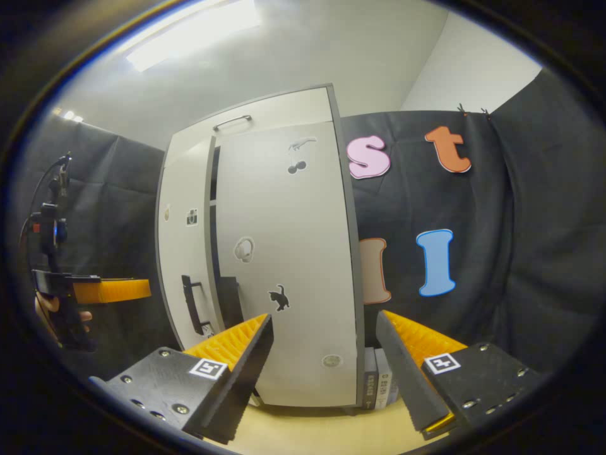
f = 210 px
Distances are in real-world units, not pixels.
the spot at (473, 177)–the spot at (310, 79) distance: 181.1 cm.
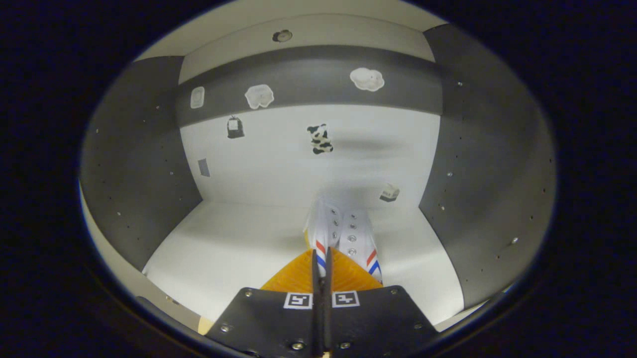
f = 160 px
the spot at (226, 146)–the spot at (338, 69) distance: 23.2 cm.
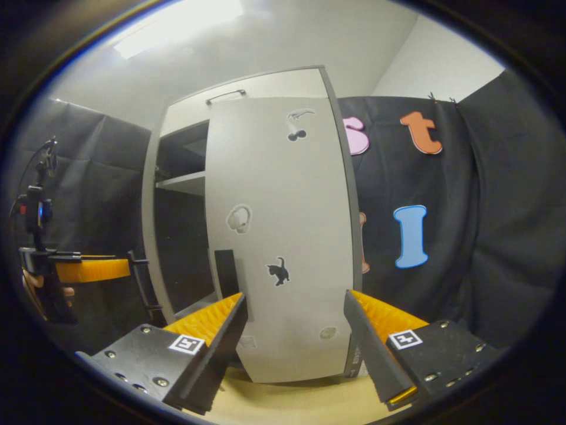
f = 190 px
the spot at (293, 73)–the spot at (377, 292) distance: 99.9 cm.
